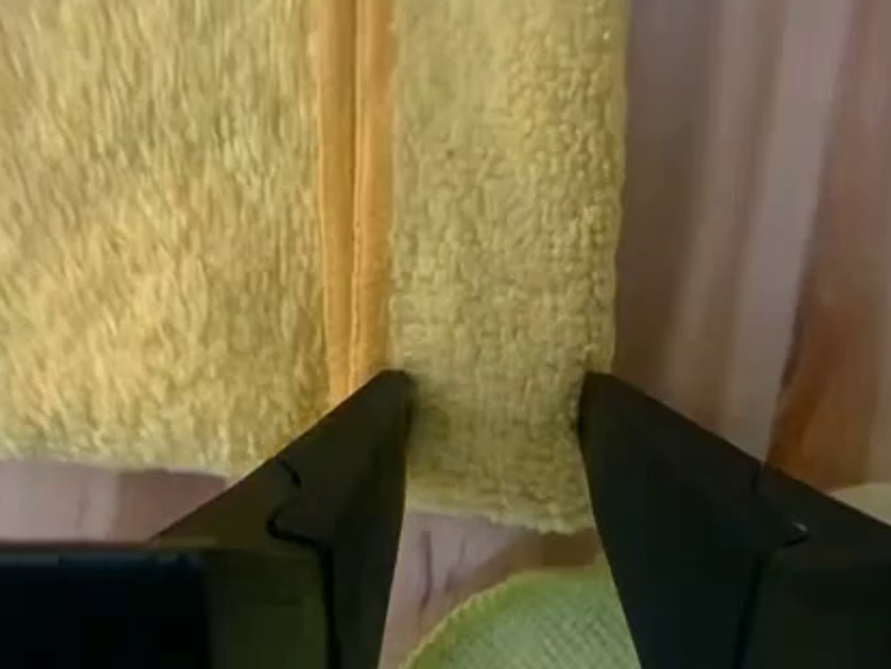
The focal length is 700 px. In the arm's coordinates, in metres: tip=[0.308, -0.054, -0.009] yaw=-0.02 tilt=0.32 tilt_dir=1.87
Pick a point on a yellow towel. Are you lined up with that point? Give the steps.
Yellow towel: at (186, 137)
Going straight down, the gripper lands at: (508, 408)
Error right in the picture ~ -0.051 m
Error up in the picture ~ 0.043 m
Picture right, in the arm's axes = (cos(yaw), sin(yaw)) = (cos(-0.02), sin(-0.02)) = (1.000, -0.020)
Picture up, in the arm's axes = (-sin(yaw), cos(yaw)) = (0.020, 1.000)
Move = error right * picture right + error up * picture up = -0.051 * (1.000, -0.020) + 0.043 * (0.020, 1.000) = (-0.050, 0.044) m
Goal = tip + move = (0.308, -0.054) + (-0.050, 0.044) = (0.258, -0.010) m
Length of the move = sqrt((-0.050)**2 + 0.044**2) = 0.067 m
Lined up (within 0.02 m)? 0.067 >= 0.02, so no
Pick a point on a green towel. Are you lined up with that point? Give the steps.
Green towel: at (546, 622)
Going straight down, the gripper lands at: (508, 408)
Error right in the picture ~ 0.006 m
Error up in the picture ~ -0.034 m
Picture right, in the arm's axes = (cos(yaw), sin(yaw)) = (cos(-0.02), sin(-0.02)) = (1.000, -0.020)
Picture up, in the arm's axes = (-sin(yaw), cos(yaw)) = (0.020, 1.000)
Move = error right * picture right + error up * picture up = 0.006 * (1.000, -0.020) + (-0.034) * (0.020, 1.000) = (0.005, -0.034) m
Goal = tip + move = (0.308, -0.054) + (0.005, -0.034) = (0.313, -0.088) m
Length of the move = sqrt(0.005**2 + (-0.034)**2) = 0.034 m
Lined up (within 0.02 m)? 0.034 >= 0.02, so no
